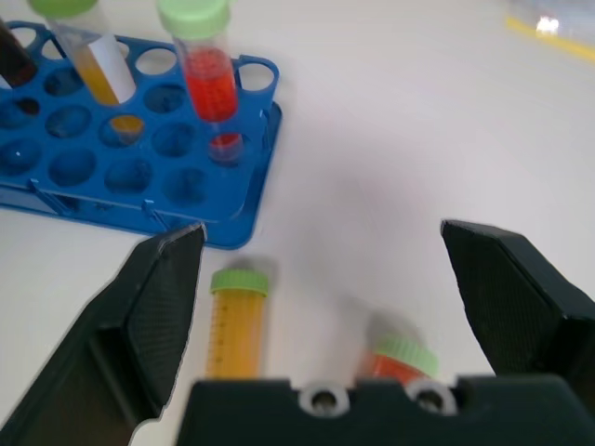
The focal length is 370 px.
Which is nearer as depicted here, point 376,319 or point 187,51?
point 187,51

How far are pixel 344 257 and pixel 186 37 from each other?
0.156 meters

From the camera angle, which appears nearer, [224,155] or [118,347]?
[118,347]

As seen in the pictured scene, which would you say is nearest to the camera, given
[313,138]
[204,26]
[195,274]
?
[195,274]

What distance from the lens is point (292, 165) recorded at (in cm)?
27.3

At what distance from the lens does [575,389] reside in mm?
65

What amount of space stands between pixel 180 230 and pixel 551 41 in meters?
0.423

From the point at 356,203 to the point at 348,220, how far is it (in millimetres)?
16

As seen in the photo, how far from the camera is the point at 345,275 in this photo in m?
0.237

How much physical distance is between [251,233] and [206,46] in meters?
0.115

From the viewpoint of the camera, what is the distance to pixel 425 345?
0.723ft

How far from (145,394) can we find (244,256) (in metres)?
0.175

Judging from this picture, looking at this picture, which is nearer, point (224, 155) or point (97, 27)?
point (97, 27)

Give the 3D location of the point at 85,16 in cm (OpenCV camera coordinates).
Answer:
(-10.4, -10.3, 17.9)

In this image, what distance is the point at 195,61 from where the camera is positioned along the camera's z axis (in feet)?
0.612

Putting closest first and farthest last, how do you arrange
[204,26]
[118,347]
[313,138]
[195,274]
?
[118,347] < [195,274] < [204,26] < [313,138]

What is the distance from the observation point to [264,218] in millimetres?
254

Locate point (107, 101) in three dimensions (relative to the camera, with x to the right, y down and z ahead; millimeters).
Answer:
(-119, -78, 231)

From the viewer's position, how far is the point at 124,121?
0.237 meters

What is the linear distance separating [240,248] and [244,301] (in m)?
0.049

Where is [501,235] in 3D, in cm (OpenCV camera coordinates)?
(4.5, 0.2, 8.0)

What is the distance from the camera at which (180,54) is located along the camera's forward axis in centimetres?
18.6

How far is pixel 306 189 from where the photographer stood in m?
0.265
